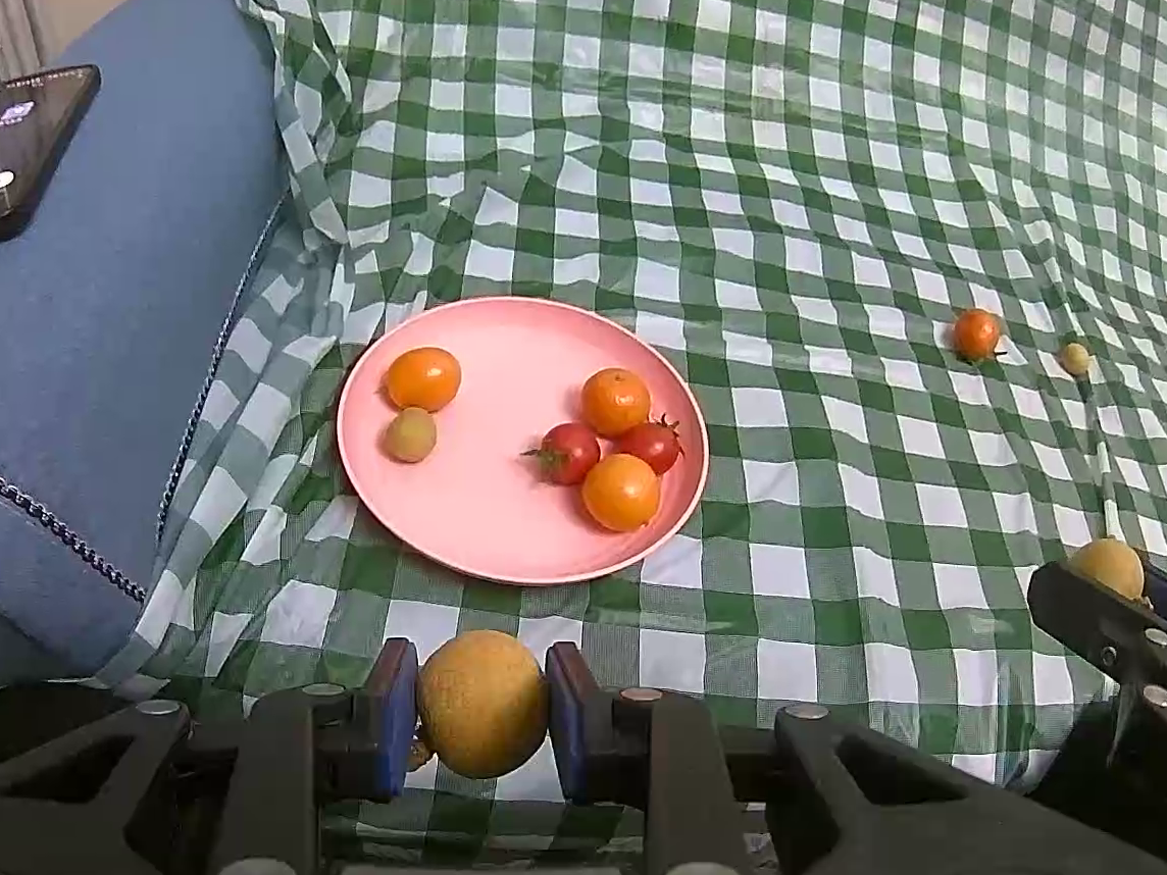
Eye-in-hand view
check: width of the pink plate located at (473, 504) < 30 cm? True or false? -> true
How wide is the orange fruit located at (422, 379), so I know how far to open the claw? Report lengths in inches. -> 1.7
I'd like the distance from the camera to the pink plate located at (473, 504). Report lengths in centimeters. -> 38.9
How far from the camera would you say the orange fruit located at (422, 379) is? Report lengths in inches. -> 16.1
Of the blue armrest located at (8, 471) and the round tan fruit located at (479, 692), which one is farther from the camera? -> blue armrest
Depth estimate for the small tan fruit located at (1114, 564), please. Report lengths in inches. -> 5.6
